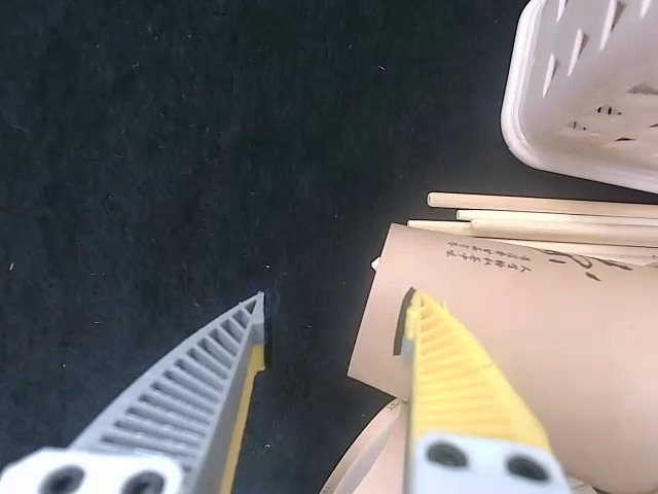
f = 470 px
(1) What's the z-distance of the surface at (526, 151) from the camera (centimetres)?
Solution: 18.3 cm
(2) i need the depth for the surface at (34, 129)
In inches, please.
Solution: 7.2 in
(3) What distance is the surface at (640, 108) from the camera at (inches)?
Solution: 5.3 in
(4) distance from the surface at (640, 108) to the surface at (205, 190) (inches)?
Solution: 5.8 in
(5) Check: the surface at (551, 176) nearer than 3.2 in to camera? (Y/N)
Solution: N
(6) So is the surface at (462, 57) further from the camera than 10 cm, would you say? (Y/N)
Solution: Y
